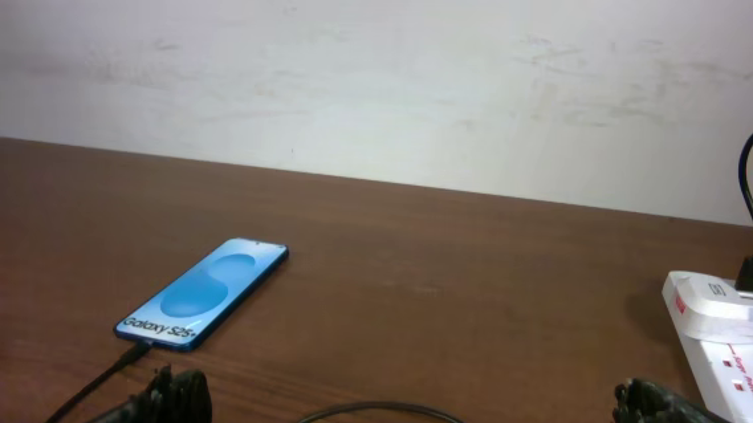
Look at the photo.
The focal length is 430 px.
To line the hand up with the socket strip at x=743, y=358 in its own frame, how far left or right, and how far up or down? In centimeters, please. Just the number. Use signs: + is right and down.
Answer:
(23.3, 13.7)
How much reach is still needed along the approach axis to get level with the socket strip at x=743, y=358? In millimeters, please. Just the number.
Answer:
175
